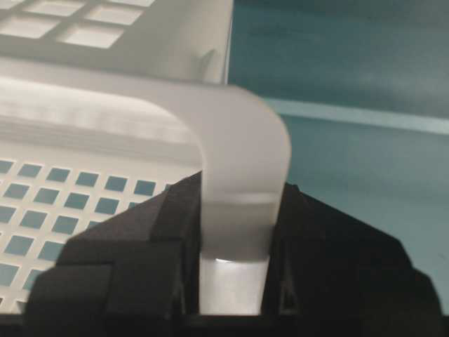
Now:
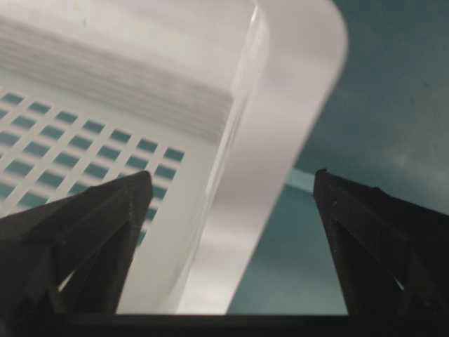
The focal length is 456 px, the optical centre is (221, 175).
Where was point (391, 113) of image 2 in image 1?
[349, 40]
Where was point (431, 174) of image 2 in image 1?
[387, 79]
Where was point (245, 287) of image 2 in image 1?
hidden
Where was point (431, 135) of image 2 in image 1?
[380, 50]
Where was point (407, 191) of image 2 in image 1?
[374, 96]
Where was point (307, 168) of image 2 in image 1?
[300, 95]
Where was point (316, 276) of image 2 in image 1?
[324, 182]
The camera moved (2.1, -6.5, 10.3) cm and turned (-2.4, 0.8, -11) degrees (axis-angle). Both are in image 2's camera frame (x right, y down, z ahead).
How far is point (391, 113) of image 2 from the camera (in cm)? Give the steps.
Same point in image 1: (349, 40)
Lens distortion: small
Corrected for the turn = (349, 40) rotated by (2.4, -0.8, 11) degrees = (369, 46)
Parallax in y = 46 - 113 = -67 px
Pixels from centre = 46 - 175 = -129 px
Depth = (focal length * move down - pixels from centre * move ahead) / parallax = (456 * (-6.5) - (-129) * 10.3) / (-67) = (-2964 - (-1328.7)) / (-67) = -1635.3 / (-67) = 24.4 cm
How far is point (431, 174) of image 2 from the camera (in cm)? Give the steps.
Same point in image 1: (387, 79)
Lens distortion: small
Corrected for the turn = (387, 79) rotated by (2.4, -0.8, 11) degrees = (398, 93)
Parallax in y = 93 - 174 = -81 px
Pixels from centre = 93 - 175 = -82 px
Depth = (focal length * move down - pixels from centre * move ahead) / parallax = (456 * (-6.5) - (-82) * 10.3) / (-81) = (-2964 - (-844.6)) / (-81) = -2119.4 / (-81) = 26.2 cm
